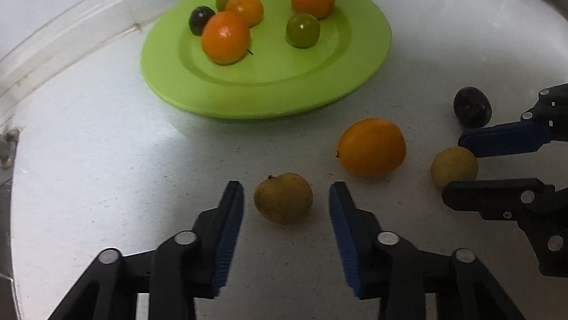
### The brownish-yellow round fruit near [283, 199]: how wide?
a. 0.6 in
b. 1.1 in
b

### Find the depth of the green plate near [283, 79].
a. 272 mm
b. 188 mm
b

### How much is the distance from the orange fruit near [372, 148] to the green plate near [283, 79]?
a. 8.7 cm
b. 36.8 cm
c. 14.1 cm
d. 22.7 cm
a

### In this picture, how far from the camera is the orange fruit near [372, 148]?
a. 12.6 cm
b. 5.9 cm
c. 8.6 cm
a

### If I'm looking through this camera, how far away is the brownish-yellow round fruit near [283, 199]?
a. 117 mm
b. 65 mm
a

